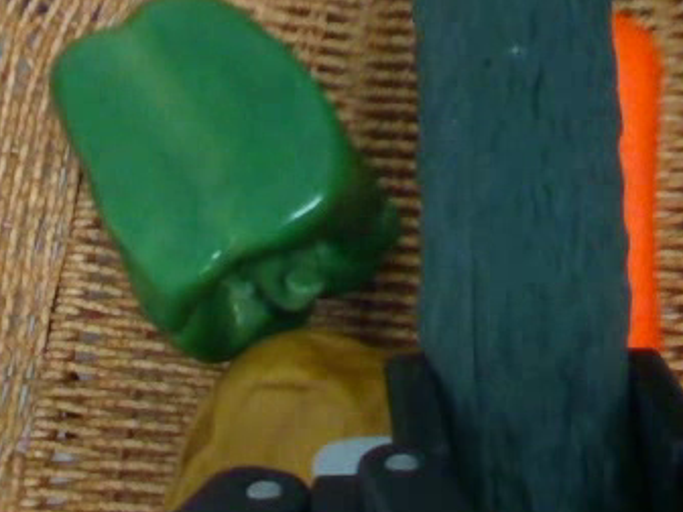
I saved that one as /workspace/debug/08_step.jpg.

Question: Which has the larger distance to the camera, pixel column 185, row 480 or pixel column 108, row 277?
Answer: It's pixel column 108, row 277.

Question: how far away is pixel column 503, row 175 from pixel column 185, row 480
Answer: roughly 12.0 cm

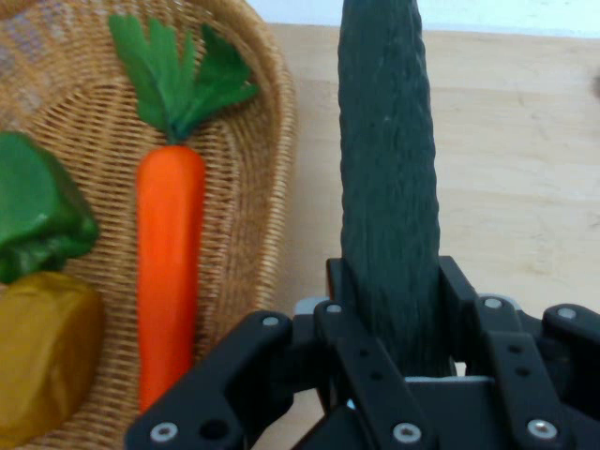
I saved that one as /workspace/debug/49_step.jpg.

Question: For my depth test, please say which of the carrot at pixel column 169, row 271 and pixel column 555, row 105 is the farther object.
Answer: The farther one is pixel column 555, row 105.

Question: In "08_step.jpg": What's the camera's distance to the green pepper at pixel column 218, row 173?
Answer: Roughly 26.7 cm.

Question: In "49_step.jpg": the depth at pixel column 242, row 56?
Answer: Estimated at 35.9 cm.

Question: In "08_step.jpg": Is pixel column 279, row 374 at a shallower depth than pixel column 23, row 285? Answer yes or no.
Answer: Yes

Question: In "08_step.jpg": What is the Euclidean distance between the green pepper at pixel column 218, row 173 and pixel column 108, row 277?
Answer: Around 7.6 cm, point to point.

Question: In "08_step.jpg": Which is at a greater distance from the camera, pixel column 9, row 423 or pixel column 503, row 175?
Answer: Pixel column 9, row 423, by depth.

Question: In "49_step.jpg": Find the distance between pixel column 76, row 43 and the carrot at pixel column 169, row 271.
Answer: Around 19.5 cm, point to point.

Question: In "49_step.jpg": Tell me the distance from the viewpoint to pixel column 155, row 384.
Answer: 29.1 cm, roughly.

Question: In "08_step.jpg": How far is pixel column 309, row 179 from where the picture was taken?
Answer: It's about 26.2 cm away.

